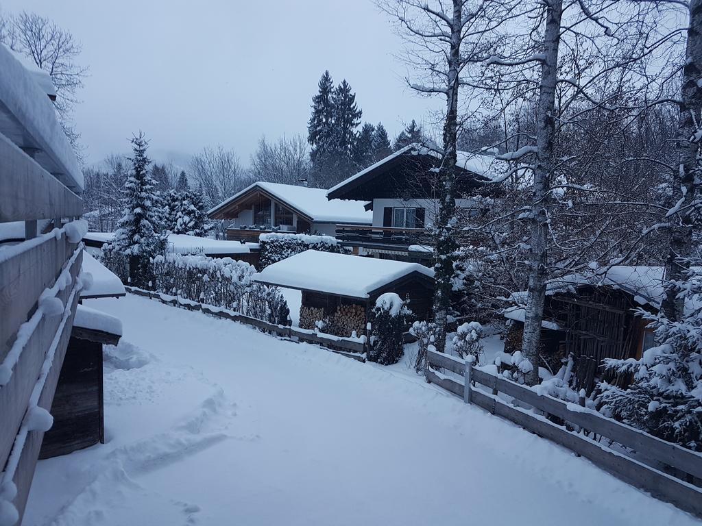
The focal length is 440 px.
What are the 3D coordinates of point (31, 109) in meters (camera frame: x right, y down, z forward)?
(-1.28, -0.62, 1.74)

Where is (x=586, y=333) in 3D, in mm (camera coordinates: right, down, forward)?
(6376, 1921, 11789)

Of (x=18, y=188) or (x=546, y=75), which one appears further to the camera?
(x=546, y=75)

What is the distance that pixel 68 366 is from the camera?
6.72 meters

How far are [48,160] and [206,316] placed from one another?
15298 millimetres

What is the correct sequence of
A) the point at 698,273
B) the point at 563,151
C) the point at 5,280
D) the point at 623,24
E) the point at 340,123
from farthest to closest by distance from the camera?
the point at 340,123, the point at 563,151, the point at 623,24, the point at 698,273, the point at 5,280

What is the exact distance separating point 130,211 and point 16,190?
24035 millimetres

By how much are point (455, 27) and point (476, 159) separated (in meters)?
5.78

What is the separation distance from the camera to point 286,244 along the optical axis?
2672 cm

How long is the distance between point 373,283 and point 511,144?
739 cm

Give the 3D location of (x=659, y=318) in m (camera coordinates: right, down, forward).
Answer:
(4.91, 0.89, 6.94)

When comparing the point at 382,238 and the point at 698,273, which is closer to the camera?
the point at 698,273

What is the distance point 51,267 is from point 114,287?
12.5 feet

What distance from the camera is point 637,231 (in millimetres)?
8531

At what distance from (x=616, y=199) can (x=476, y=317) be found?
697 cm

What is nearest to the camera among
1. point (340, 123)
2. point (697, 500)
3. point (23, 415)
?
point (23, 415)

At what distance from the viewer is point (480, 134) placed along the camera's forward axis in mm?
11102

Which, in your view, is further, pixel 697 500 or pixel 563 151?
pixel 563 151

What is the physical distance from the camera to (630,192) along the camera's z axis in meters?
9.88

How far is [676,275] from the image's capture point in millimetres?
7766

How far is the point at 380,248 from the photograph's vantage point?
900 inches

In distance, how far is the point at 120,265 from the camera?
77.8 ft

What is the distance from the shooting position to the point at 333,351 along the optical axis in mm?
13172
